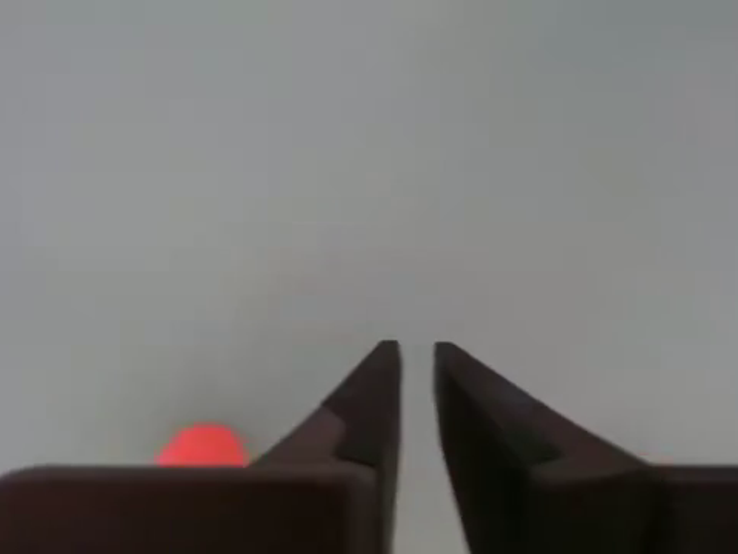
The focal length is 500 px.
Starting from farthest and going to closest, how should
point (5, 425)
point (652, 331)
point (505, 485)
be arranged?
1. point (652, 331)
2. point (5, 425)
3. point (505, 485)

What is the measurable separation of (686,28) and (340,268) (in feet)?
0.670

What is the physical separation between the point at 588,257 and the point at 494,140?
68 millimetres

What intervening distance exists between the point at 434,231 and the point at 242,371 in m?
0.097

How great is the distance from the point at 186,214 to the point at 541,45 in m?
0.171

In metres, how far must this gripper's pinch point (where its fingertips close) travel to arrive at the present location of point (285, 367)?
0.098

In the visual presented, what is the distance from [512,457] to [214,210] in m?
0.161

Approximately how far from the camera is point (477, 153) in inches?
8.52

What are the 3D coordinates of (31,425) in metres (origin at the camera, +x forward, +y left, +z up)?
(0.177, 0.121, -0.053)

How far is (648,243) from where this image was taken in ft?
0.758

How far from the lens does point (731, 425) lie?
235 mm

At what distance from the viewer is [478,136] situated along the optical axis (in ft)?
0.711

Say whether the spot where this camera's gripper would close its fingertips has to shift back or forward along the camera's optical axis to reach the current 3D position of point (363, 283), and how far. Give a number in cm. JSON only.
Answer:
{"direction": "forward", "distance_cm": 9.5}

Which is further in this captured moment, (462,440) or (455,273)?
(455,273)

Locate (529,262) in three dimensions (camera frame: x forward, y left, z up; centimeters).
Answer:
(21.9, -7.1, 0.6)

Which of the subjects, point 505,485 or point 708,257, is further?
point 708,257

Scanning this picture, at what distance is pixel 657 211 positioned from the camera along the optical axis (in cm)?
23.2

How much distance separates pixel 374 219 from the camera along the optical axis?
206 millimetres

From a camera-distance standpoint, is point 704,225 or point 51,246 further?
point 704,225

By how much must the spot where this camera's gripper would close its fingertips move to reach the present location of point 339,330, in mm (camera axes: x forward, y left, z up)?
(92, 22, -1)

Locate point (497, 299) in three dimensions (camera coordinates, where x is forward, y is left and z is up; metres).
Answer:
(0.216, -0.056, -0.010)

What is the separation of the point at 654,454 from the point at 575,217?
0.378 ft

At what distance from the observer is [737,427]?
0.236 m

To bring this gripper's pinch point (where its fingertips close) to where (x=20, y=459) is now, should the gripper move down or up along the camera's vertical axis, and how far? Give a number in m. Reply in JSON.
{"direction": "down", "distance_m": 0.045}

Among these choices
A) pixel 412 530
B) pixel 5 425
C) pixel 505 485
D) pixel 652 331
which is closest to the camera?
pixel 505 485

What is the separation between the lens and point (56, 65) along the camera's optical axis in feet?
0.607

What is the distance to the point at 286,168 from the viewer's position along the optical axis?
0.657ft
